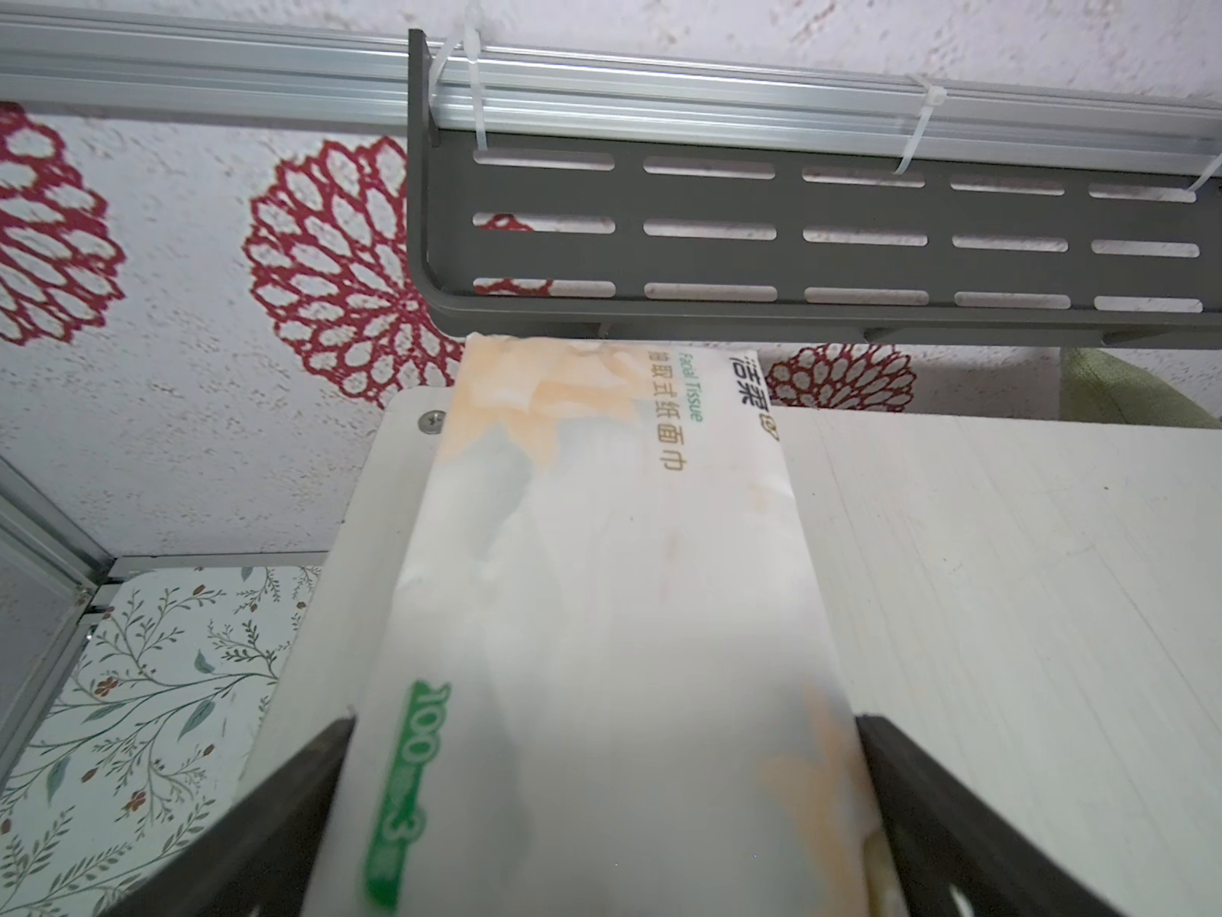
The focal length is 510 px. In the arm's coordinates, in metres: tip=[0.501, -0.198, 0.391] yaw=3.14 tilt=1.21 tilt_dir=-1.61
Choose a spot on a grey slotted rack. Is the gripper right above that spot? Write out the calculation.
Grey slotted rack: pixel (457, 253)
Going straight down, the gripper lands at: (608, 791)
Gap right in the image ≈ -0.079 m
Gap up in the image ≈ 0.217 m
Image right, in the arm's axes = (cos(yaw), sin(yaw)) = (cos(3.14), sin(3.14)) = (-1.000, 0.002)
Image up, in the arm's axes = (-sin(yaw), cos(yaw)) = (-0.002, -1.000)
Move = gap right · image right + gap up · image up = -0.079 · (-1.000, 0.002) + 0.217 · (-0.002, -1.000) = (0.079, -0.217) m
New position = tip + move = (0.501, -0.198) + (0.079, -0.217) = (0.580, -0.415) m
Distance to move = √(0.079² + (-0.217)²) = 0.231 m
Lined up (within 0.02 m)? 0.231 ≥ 0.02, so no
